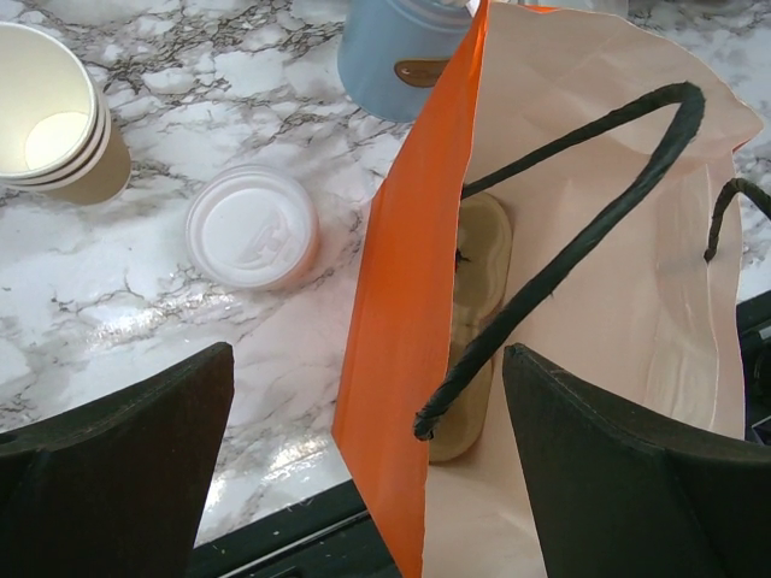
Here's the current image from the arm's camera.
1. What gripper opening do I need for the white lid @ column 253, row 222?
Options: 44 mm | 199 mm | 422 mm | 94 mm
94 mm
